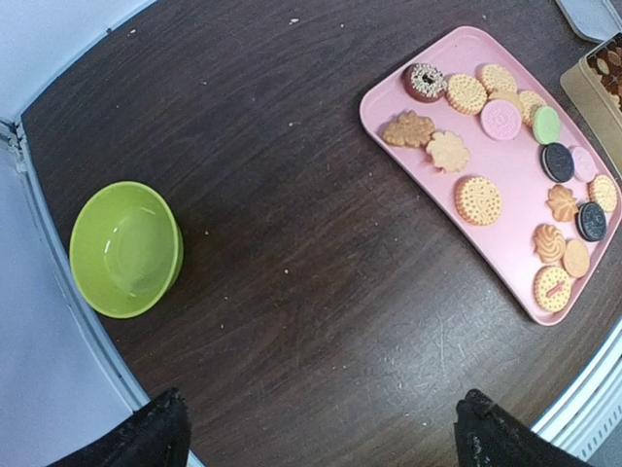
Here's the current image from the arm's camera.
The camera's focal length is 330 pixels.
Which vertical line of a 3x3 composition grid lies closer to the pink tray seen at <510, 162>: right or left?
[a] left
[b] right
[b]

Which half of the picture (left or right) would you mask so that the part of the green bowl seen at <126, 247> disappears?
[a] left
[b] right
[a]

